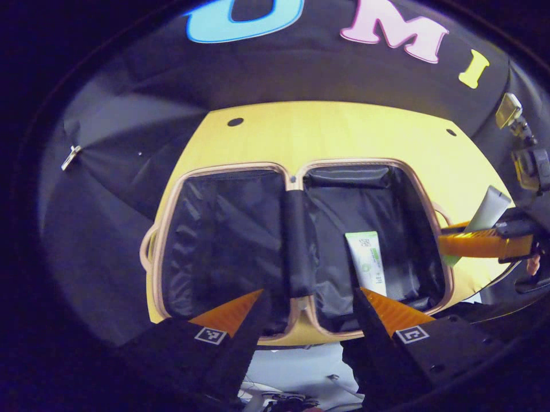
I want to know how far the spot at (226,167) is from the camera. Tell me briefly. Maybe 29.7cm.
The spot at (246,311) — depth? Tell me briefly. Close to 9.8cm.
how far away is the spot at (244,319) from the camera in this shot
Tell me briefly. Estimated at 8.9cm.
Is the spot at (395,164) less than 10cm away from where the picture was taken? No.
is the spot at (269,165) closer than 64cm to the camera Yes.
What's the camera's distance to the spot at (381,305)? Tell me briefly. Estimated at 8.8cm.
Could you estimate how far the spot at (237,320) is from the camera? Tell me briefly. Approximately 8.7cm.
